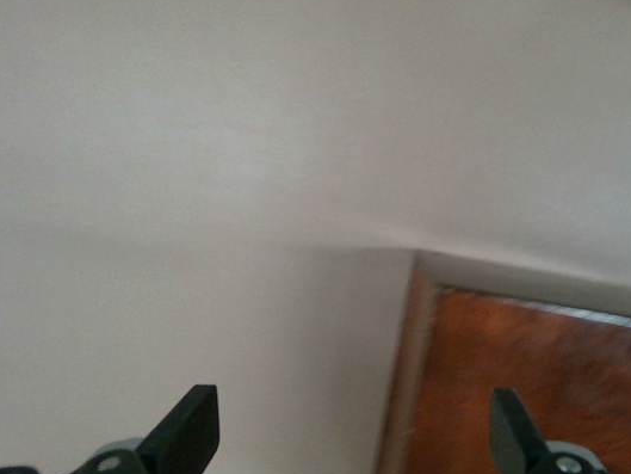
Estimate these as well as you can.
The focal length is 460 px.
Query: fingertips to the box seen at (x=581, y=412) under 50 centimetres?
Result: Yes
